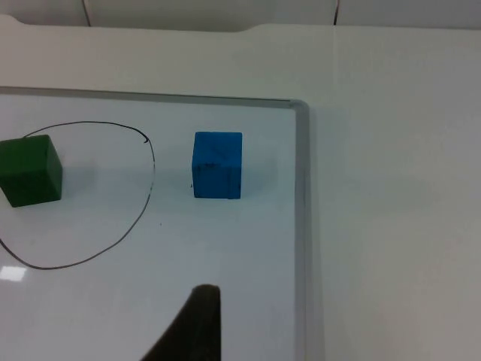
[request] To have a horizontal scan of the image reach the blue cube at (218, 150) only after the green cube at (31, 167), should it begin at the left or right edge?
[reply] left
[request] If the green cube at (31, 167) should be pushed toward the blue cube at (218, 150), do the fingers go on its left or right side in the camera image?
[reply] left
[request] Starting from the centre of the picture, which direction leads toward the whiteboard at (104, 308), left or right?
[reply] left
